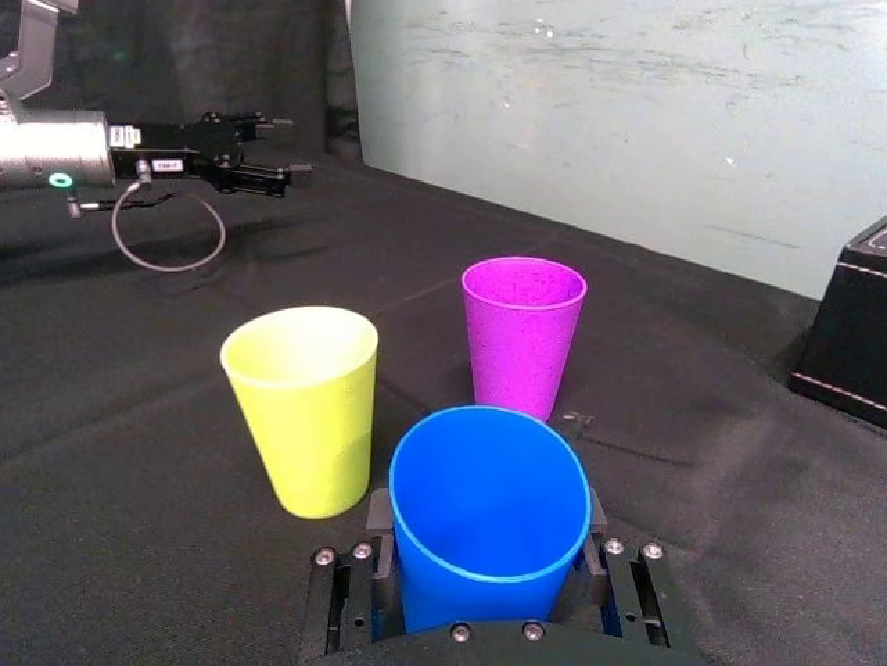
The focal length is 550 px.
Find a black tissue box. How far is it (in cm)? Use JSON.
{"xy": [841, 366], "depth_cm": 31.1}
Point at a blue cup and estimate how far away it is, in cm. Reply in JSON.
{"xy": [491, 496], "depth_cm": 18.9}
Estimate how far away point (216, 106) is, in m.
0.84
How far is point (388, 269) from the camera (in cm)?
49.6
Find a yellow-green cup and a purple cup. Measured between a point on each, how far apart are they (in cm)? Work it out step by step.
Yellow-green cup: at (300, 364), depth ≈ 25.7 cm
Purple cup: at (537, 318), depth ≈ 25.5 cm
Gap across the image ≈ 11.3 cm
Depth gap = 25.7 − 25.5 = 0.2 cm
Distance = √(gap across the image² + depth gap²) = √(11.3² + 0.2²) = 11.3 cm
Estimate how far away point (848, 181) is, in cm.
61.1
